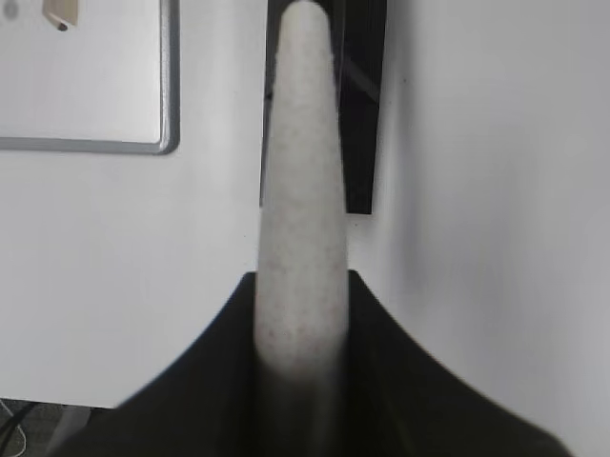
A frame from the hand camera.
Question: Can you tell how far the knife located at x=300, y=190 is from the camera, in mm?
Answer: 85 mm

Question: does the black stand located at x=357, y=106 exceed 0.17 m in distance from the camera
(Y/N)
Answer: Y

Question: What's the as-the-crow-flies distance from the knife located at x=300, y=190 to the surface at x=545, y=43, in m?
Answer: 0.294 m

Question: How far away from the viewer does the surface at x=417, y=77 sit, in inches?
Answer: 12.4 in

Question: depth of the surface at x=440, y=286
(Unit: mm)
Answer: 334 mm

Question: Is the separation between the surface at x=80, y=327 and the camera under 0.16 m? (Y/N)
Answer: N

